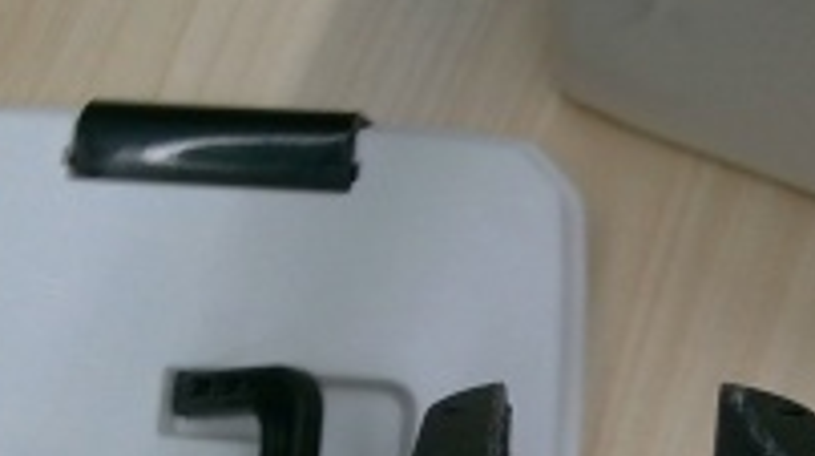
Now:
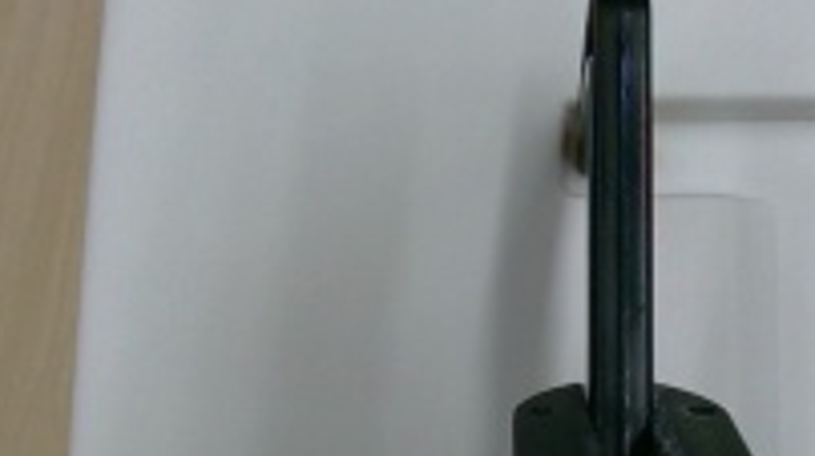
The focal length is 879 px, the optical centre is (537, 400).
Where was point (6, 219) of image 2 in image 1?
out of view
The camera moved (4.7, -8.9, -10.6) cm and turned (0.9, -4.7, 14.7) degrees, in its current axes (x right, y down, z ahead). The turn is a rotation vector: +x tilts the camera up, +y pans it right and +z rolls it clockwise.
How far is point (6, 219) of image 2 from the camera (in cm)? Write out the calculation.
Same point in image 1: out of view, so can't triangulate
Estimated depth ~ 38.5 cm
